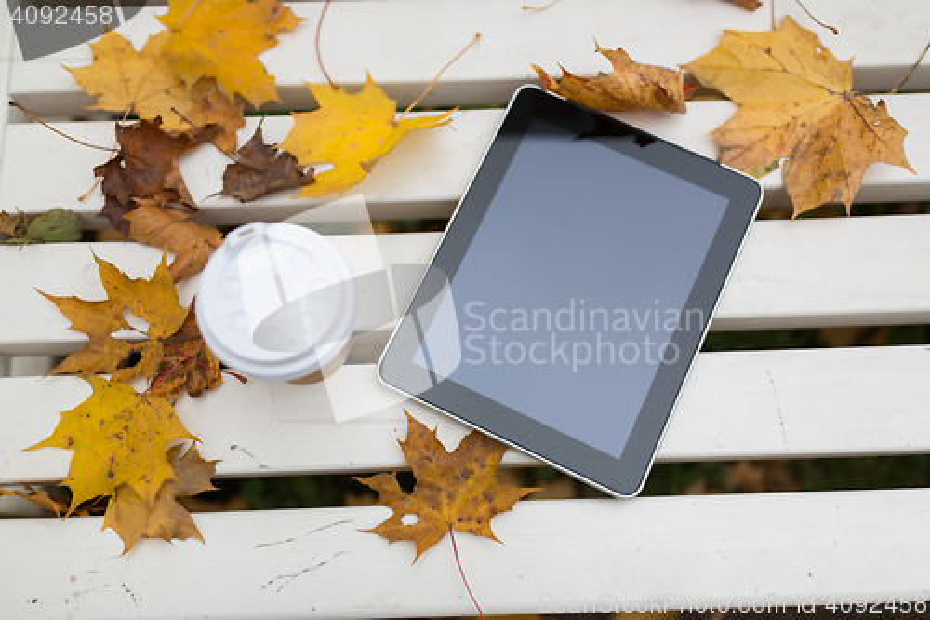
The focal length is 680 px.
**depth check: pixel 609,86 vs the plastic cup lid at pixel 276,302, which is farther
Reply in plain English.**
Pixel 609,86 is more distant.

**How far away does the brown dried leaf at pixel 624,86 sit from the point where this was shot? Reply in plain English.**
It's roughly 483 mm from the lens.

**camera to the leaf stem at pixel 60,131 distance pls
Reply in plain English.**
The leaf stem at pixel 60,131 sits about 516 mm away.

**The yellow maple leaf at pixel 798,114 and the brown dried leaf at pixel 624,86: distance? Reply in plain English.**
My estimate is 128 mm.

**how about the tablet pc at pixel 571,287, is it farther than 400 mm from the camera
Return a boolean.**
true

